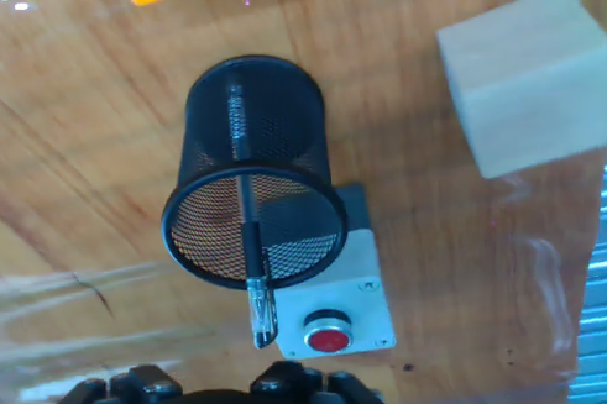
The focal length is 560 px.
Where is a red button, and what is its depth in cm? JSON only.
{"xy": [328, 341], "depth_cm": 34.1}
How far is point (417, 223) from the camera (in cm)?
40.3
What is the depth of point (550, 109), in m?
0.280
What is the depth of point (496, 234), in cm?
40.9
